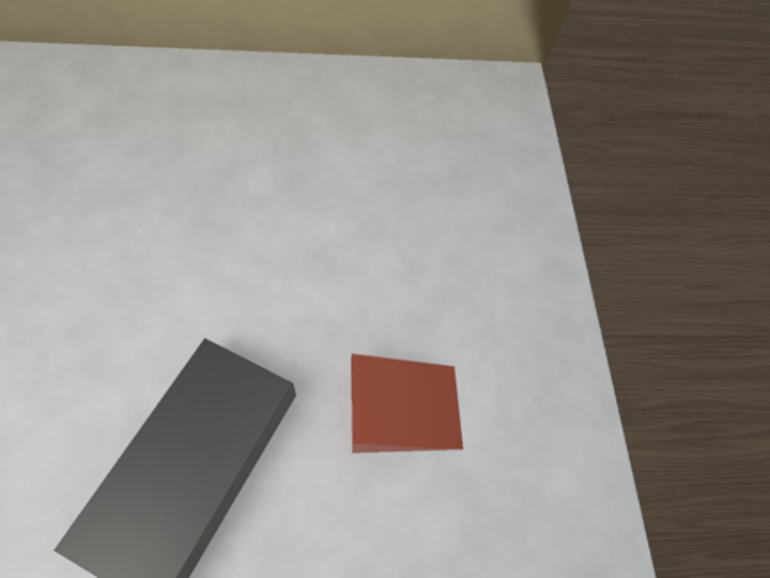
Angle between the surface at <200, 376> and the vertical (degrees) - 90°
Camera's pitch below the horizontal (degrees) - 62°
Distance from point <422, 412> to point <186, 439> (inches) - 10.7 in
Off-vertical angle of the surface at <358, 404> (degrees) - 68°
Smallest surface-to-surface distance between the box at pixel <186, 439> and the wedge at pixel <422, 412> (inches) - 2.7 in
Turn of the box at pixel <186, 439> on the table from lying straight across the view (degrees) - 64°
